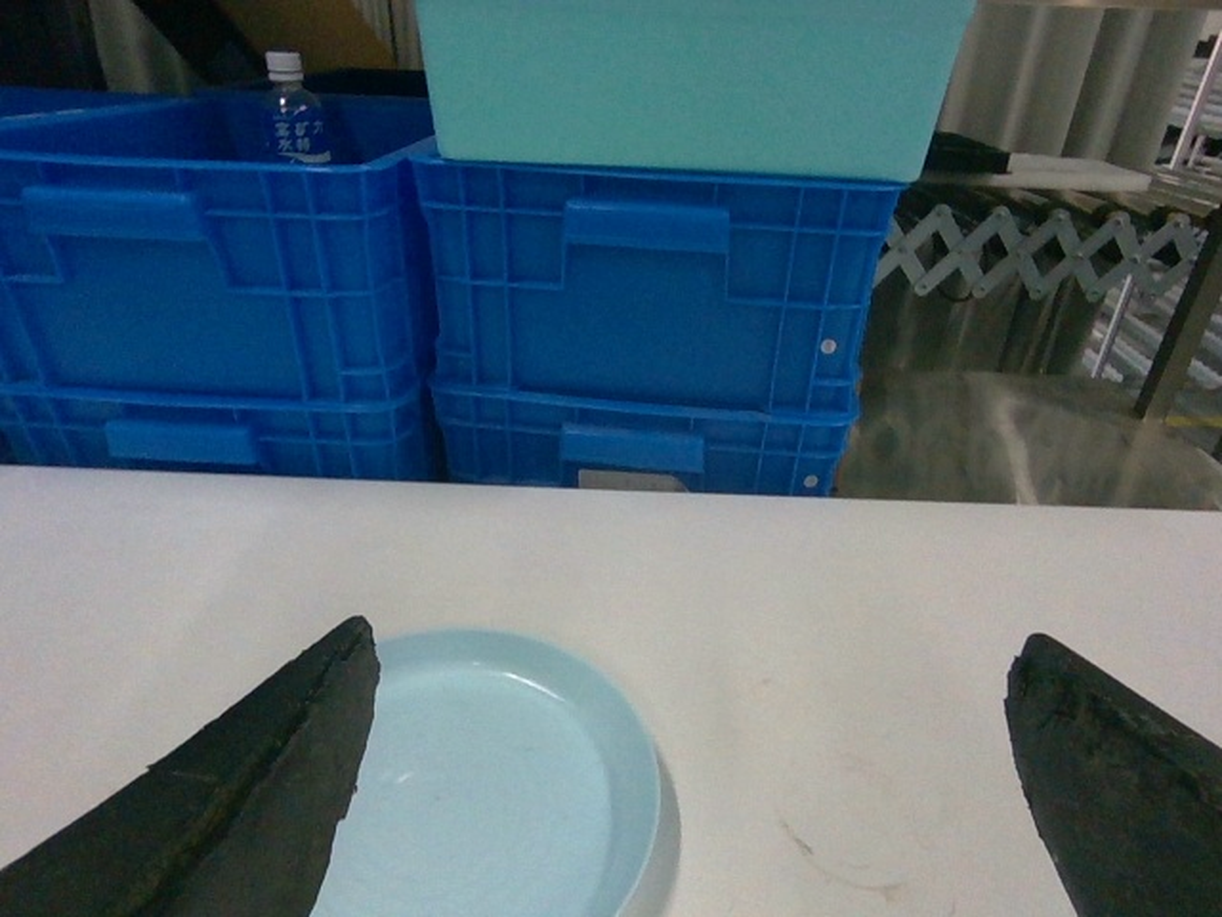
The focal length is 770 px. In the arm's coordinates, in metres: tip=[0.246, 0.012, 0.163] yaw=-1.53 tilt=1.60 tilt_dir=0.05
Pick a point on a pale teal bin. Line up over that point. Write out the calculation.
Pale teal bin: pixel (688, 79)
Spot straight below the gripper: below the picture
Gap right in the picture ≈ 0.020 m
Gap up in the picture ≈ 0.416 m
Picture right, in the arm's axes = (cos(yaw), sin(yaw)) = (cos(-1.53), sin(-1.53)) = (0.041, -0.999)
Picture up, in the arm's axes = (-sin(yaw), cos(yaw)) = (0.999, 0.041)
Move = gap right * picture right + gap up * picture up = 0.020 * (0.041, -0.999) + 0.416 * (0.999, 0.041) = (0.416, -0.003) m
New position = tip + move = (0.246, 0.012) + (0.416, -0.003) = (0.662, 0.009) m
Length of the move = sqrt(0.416^2 + (-0.003)^2) = 0.416 m
Lined up already (within 0.02 m)? 0.416 >= 0.02, so no
